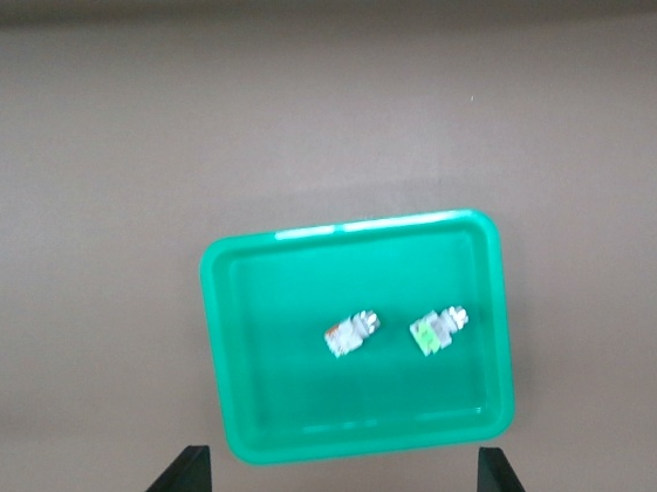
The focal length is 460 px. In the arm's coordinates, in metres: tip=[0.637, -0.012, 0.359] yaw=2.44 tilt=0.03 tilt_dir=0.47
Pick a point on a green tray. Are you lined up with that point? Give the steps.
Green tray: pixel (348, 435)
Where the gripper would land: (370, 302)
Gap right in the picture ≈ -0.029 m
Gap up in the picture ≈ -0.156 m
Picture right, in the arm's axes = (cos(yaw), sin(yaw)) = (cos(2.44), sin(2.44)) = (-0.764, 0.645)
Picture up, in the arm's axes = (-sin(yaw), cos(yaw)) = (-0.645, -0.764)
Move = gap right · picture right + gap up · picture up = -0.029 · (-0.764, 0.645) + (-0.156) · (-0.645, -0.764) = (0.123, 0.100) m
Goal = tip + move = (0.637, -0.012) + (0.123, 0.100) = (0.760, 0.088) m
Length of the move = √(0.123² + 0.100²) = 0.159 m
Lined up (within 0.02 m)? 0.159 ≥ 0.02, so no
